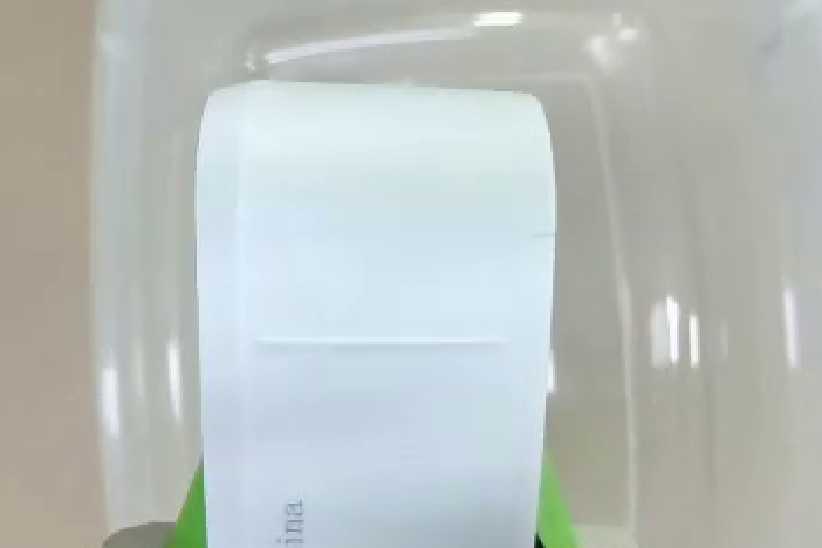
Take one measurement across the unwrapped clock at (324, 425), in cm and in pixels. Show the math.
Physical size ≈ 4.2 cm
Edge pixels: (202, 425), (544, 425)
Size in pixels = 544 - 202 = 342 px
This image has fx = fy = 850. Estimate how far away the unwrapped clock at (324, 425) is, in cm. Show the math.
Depth = focal length × physical size / size in pixels = 850 × 4.2 / 342 = 10.4 cm
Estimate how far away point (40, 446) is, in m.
0.32
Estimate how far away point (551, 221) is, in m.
0.10
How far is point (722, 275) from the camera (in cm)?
29.7
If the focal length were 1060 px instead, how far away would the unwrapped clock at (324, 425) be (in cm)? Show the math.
Depth = focal length × physical size / size in pixels = 1060 × 4.2 / 342 = 13.0 cm
